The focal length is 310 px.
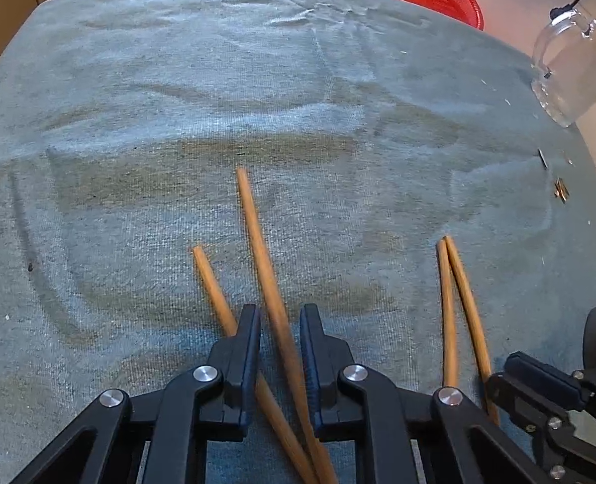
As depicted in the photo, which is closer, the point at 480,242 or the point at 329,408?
the point at 329,408

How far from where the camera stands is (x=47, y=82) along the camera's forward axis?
5.60 inches

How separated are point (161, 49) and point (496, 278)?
0.274 m

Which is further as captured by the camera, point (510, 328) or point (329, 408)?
point (510, 328)

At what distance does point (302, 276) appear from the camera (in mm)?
144

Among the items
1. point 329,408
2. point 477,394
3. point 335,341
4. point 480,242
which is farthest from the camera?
point 480,242

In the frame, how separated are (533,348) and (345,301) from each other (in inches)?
6.15

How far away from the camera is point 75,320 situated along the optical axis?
113mm

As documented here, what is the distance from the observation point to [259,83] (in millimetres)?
173

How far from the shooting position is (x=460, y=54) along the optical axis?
0.247 metres

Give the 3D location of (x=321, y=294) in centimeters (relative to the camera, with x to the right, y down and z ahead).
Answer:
(1.1, 2.5, 14.4)

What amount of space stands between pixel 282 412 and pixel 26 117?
23.4cm

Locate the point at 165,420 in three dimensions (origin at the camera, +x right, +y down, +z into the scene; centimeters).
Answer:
(-3.0, 4.3, 5.9)

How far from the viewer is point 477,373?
0.149m

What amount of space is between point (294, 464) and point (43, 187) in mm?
192

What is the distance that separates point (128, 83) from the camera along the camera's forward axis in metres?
0.155

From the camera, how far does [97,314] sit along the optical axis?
117 mm

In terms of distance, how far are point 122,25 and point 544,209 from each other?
38.3 centimetres

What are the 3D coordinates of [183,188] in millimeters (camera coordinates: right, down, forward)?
(-56, -26, 144)

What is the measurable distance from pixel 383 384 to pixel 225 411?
0.043 metres

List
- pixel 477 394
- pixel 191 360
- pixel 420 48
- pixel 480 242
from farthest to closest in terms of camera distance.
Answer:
pixel 420 48, pixel 480 242, pixel 477 394, pixel 191 360

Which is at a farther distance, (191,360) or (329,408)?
(191,360)

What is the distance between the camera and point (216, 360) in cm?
8.7
